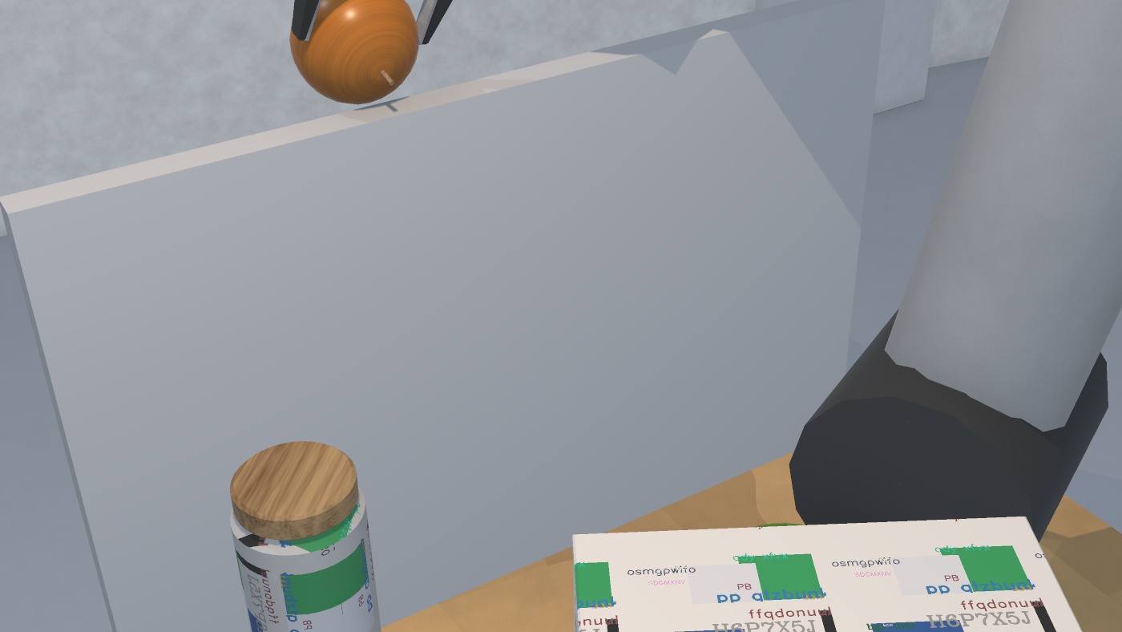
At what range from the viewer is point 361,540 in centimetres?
64.7

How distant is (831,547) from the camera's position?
0.47m

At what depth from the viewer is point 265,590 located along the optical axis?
0.64 meters

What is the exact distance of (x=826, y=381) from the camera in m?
1.01

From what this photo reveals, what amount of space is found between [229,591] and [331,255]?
0.706 feet

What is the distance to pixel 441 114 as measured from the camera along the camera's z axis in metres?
0.73

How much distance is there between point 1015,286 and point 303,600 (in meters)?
0.34

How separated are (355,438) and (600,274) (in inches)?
7.01

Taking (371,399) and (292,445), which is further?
(371,399)

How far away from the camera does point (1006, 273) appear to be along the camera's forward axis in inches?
21.16

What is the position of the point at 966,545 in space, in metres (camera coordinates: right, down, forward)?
(0.138, 0.078, 0.470)

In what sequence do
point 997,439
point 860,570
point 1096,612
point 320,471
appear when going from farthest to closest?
1. point 1096,612
2. point 320,471
3. point 997,439
4. point 860,570

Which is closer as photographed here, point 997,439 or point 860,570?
point 860,570

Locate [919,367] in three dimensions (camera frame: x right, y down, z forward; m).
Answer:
(0.152, 0.022, 0.585)

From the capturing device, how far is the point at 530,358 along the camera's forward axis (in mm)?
845

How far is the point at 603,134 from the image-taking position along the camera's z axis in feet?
2.62

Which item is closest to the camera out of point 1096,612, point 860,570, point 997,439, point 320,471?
point 860,570

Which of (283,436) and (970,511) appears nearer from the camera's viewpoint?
(970,511)

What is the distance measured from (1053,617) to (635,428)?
0.50 metres

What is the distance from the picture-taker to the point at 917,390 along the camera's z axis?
575 mm

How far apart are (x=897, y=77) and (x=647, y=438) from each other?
272.8 centimetres

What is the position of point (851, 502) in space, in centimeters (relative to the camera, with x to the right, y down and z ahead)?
(12.8, 8.2, 61.0)

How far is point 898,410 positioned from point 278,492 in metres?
0.28
